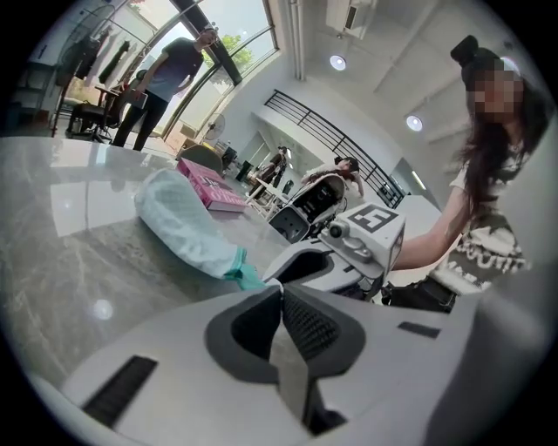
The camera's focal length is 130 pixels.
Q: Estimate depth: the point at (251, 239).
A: 335 millimetres
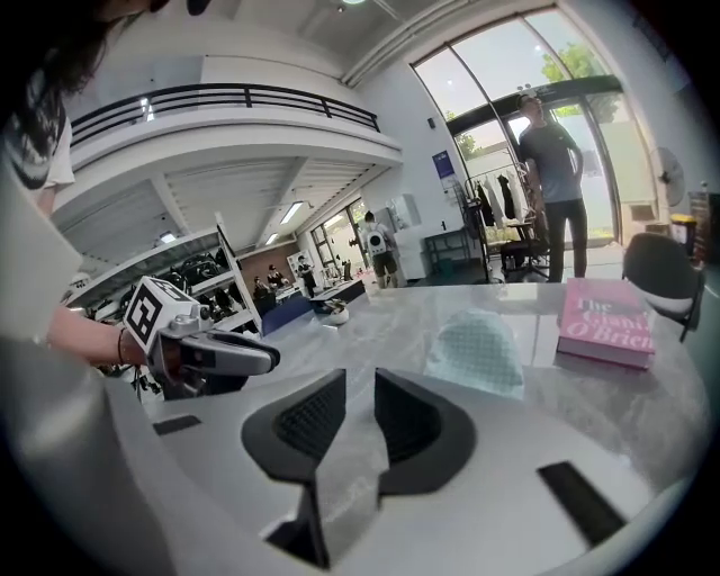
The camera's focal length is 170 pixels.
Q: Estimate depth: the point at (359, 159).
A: 2424 millimetres
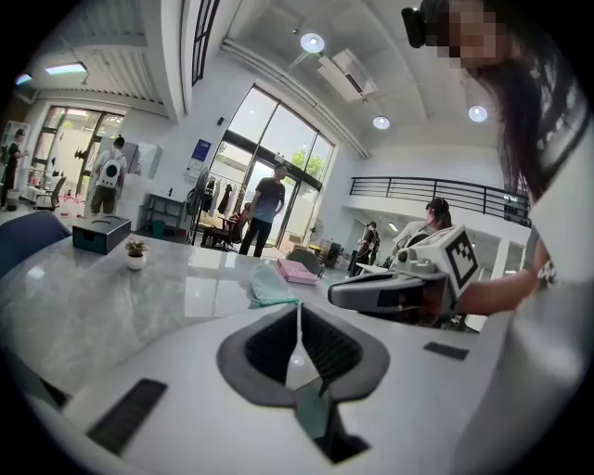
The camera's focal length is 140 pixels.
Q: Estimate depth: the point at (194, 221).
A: 2599 millimetres
